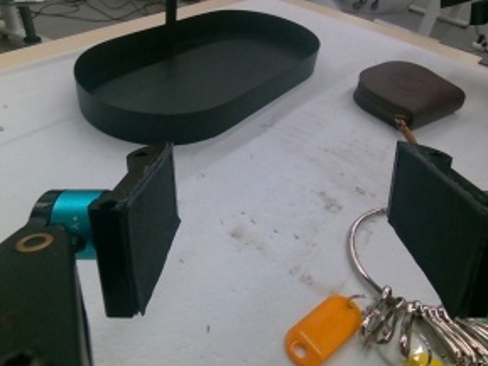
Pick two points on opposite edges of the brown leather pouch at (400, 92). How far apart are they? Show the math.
Real size ≈ 9.0 cm
Edges: (364, 71), (441, 116)
Apparent size = √((441 - 364)² + (116 - 71)²) = 89 px
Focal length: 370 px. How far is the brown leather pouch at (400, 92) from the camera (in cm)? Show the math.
Distance = focal length · real size / apparent size = 370 · 9.0 / 89 = 37.4 cm
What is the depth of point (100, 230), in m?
0.073
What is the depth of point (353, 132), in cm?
34.4
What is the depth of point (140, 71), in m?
0.379
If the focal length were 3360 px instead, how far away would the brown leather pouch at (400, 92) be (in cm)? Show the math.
Distance = focal length · real size / apparent size = 3360 · 9.0 / 89 = 339.8 cm
